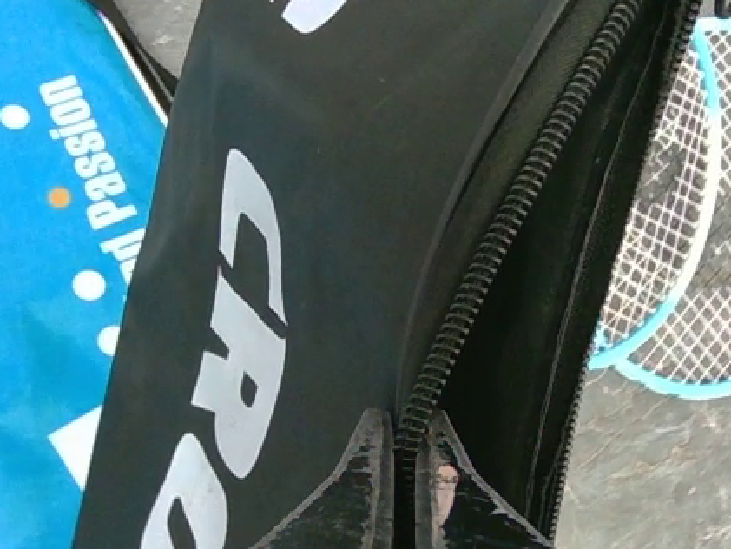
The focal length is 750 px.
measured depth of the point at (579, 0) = 11.4 centimetres
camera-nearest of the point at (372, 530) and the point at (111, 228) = the point at (372, 530)
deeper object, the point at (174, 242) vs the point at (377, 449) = the point at (174, 242)
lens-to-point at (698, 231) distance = 40.1 centimetres
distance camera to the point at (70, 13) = 33.7 centimetres
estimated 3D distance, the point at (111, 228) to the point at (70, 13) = 9.7 centimetres
